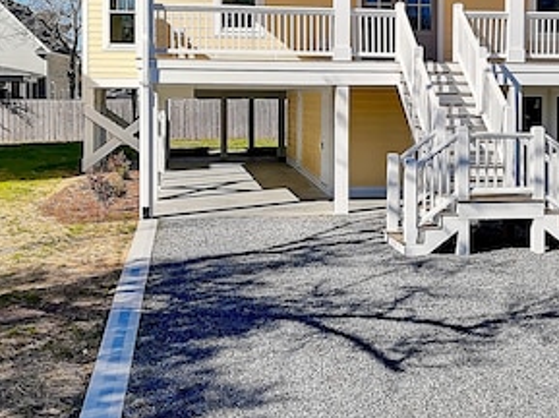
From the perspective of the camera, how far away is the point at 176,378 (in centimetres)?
584

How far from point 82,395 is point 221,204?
8615 millimetres

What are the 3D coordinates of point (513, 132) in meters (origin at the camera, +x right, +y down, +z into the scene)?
(3.02, -0.98, 9.92)

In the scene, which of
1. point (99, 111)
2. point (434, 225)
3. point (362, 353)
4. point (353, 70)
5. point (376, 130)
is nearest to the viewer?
point (362, 353)

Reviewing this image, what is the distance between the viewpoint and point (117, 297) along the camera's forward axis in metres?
8.04

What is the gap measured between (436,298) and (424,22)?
8237 millimetres

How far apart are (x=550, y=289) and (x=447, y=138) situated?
8.48 ft

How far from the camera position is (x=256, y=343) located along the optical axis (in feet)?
21.5

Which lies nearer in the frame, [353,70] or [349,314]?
[349,314]

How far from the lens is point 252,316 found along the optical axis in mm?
7312

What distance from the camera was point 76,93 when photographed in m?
43.3

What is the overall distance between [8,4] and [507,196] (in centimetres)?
3996

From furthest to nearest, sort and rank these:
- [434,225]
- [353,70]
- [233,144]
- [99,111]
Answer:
1. [233,144]
2. [99,111]
3. [353,70]
4. [434,225]

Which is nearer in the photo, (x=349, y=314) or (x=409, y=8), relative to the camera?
(x=349, y=314)

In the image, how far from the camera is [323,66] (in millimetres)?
12408

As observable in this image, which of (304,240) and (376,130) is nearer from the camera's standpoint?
(304,240)

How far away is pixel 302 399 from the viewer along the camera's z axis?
17.6 feet

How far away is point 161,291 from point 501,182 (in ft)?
15.1

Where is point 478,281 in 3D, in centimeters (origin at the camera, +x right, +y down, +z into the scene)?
(214, 77, 844)

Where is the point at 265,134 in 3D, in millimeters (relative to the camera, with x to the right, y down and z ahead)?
(-495, -2903, 30630)

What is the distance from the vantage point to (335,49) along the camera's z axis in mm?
12502

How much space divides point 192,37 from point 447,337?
25.6 ft

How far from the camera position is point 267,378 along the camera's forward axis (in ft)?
18.9
